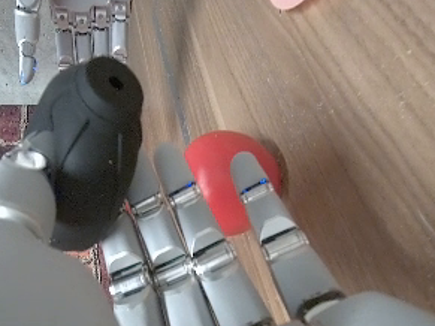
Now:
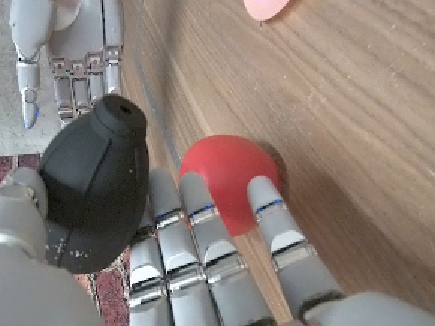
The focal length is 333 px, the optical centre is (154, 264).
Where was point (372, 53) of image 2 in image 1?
[386, 74]
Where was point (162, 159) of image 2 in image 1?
[172, 131]
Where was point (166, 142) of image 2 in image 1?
[177, 113]
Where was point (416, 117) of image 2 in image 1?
[416, 155]
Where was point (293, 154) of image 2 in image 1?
[296, 161]
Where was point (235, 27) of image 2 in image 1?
[255, 6]
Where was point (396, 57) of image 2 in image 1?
[408, 86]
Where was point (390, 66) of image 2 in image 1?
[401, 94]
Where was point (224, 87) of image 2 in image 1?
[239, 70]
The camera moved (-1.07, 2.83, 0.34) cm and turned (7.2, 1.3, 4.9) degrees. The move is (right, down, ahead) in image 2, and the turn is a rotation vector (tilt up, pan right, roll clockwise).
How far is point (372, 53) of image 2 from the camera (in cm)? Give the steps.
In image 1: (386, 74)
Lens distortion: small, but non-square pixels can throw off triangulation
Estimated depth ≈ 17.8 cm
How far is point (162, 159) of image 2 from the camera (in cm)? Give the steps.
In image 1: (172, 131)
Lens distortion: small, but non-square pixels can throw off triangulation
Estimated depth ≈ 52.7 cm
